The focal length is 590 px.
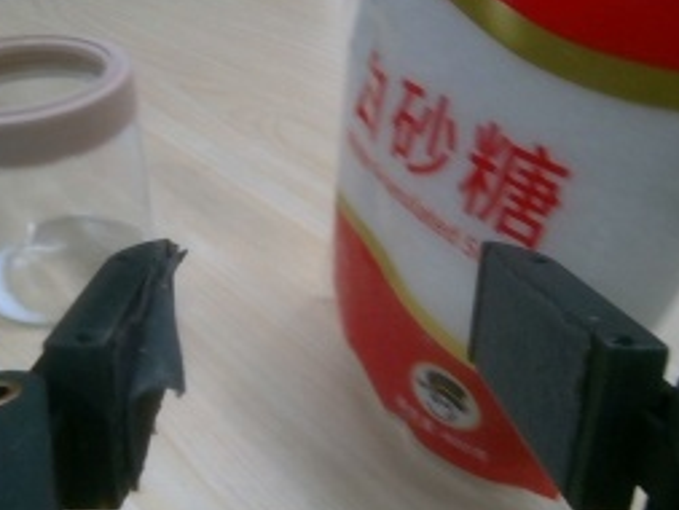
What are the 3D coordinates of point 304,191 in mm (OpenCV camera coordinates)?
(-19, -34, 313)

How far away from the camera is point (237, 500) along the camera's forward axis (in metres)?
0.180

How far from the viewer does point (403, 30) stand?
13.8 centimetres

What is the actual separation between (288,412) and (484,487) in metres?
0.068

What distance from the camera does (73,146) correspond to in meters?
0.180

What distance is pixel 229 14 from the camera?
0.526m

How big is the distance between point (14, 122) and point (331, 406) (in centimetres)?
14.1

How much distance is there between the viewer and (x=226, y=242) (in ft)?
0.902

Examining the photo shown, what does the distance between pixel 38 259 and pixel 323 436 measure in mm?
121

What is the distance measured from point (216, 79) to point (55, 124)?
0.259m

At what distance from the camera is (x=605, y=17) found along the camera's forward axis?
104mm

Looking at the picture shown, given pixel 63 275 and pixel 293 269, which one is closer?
pixel 63 275

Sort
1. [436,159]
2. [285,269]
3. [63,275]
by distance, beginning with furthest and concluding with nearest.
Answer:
[285,269], [63,275], [436,159]

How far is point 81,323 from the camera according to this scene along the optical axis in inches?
2.78

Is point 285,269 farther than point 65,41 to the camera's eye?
Yes

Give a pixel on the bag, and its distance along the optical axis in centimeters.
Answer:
(562,122), 11.8 centimeters

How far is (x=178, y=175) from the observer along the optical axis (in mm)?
317

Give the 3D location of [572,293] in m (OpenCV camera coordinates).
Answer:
(0.033, 0.005, 0.087)
